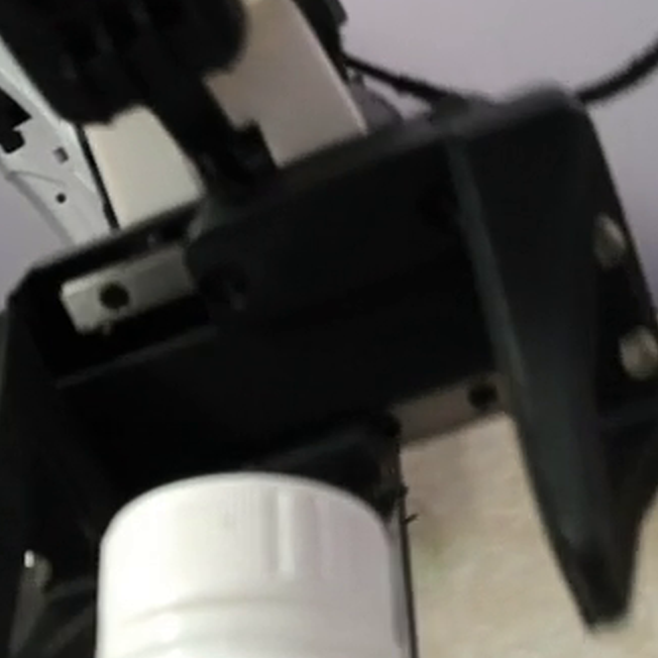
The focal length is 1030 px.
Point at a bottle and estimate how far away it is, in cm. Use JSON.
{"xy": [243, 582], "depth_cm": 8.5}
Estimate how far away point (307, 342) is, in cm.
18.3
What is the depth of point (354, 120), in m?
0.185
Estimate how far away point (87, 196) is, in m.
0.523
